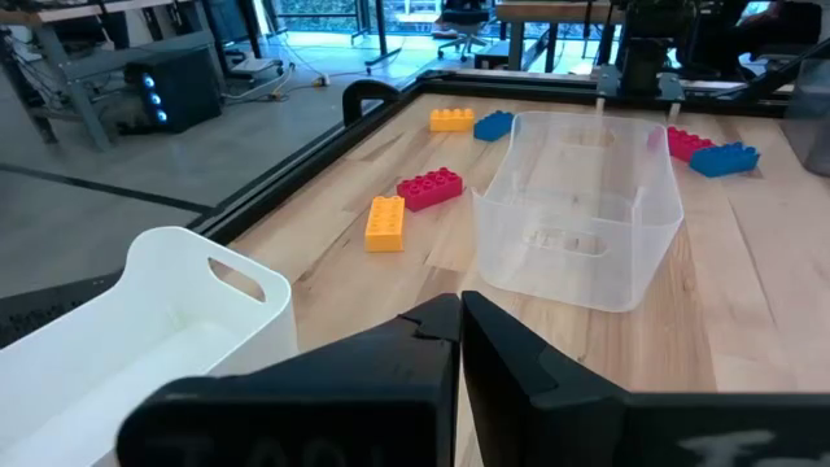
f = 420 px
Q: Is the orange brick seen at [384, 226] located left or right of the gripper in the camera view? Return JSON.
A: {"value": "left"}
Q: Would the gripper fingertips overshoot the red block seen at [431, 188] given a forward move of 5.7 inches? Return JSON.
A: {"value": false}
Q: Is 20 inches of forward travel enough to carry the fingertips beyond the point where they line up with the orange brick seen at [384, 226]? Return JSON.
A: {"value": true}
